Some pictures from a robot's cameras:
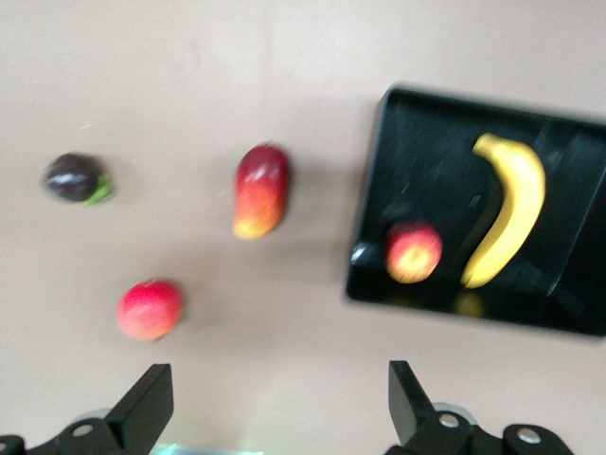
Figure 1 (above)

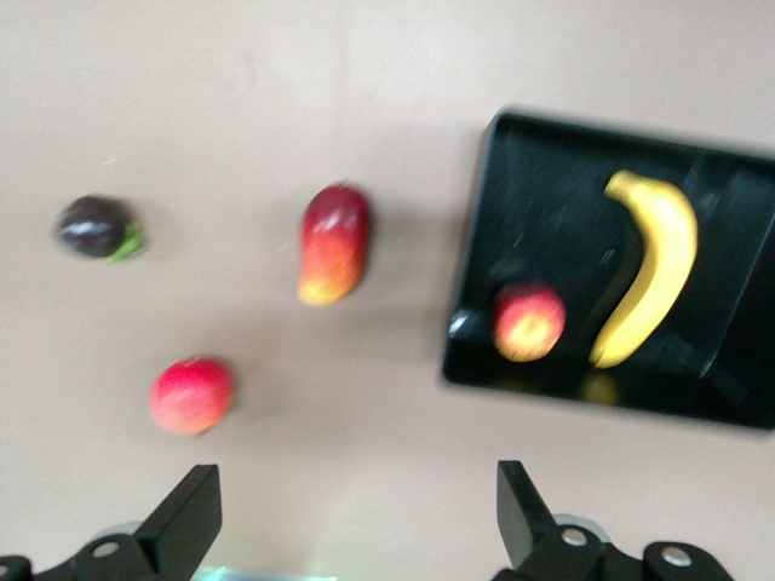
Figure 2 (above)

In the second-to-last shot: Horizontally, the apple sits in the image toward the right.
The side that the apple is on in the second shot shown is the right.
